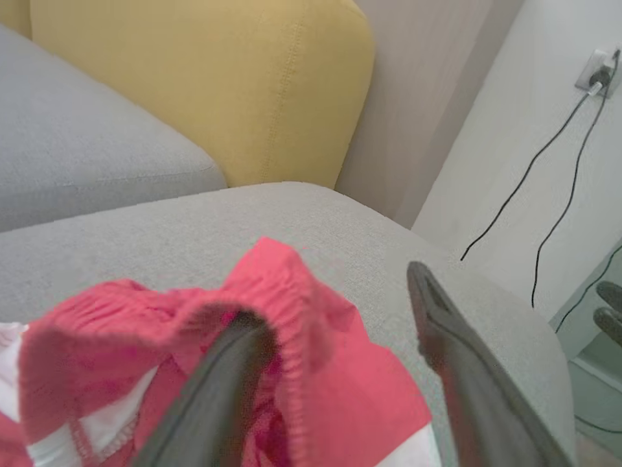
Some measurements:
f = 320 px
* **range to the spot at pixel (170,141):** 613mm
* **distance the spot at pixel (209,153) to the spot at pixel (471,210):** 714mm
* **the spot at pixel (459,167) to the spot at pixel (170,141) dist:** 729mm
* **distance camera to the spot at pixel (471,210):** 887mm
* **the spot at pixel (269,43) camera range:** 544mm
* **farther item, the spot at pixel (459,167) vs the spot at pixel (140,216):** The spot at pixel (459,167)
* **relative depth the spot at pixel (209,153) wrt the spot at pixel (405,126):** -99mm
